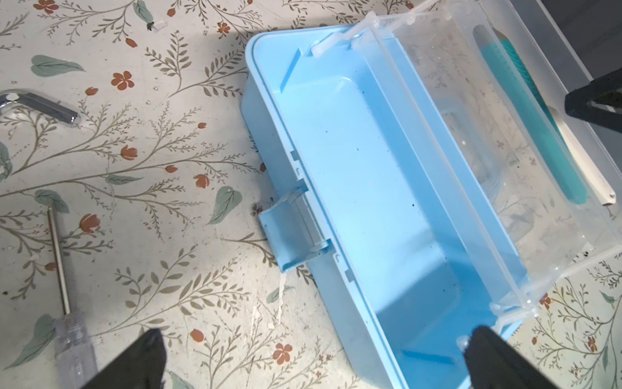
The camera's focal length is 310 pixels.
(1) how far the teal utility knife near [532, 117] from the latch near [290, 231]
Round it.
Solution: about 8 inches
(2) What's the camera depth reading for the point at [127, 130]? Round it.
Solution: about 9 inches
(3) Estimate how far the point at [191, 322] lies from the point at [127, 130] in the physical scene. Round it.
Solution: about 6 inches
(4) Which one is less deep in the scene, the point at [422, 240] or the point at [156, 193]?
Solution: the point at [156, 193]
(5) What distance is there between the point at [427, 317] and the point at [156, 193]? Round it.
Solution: about 10 inches
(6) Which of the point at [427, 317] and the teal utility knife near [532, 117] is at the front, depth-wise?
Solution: the teal utility knife near [532, 117]
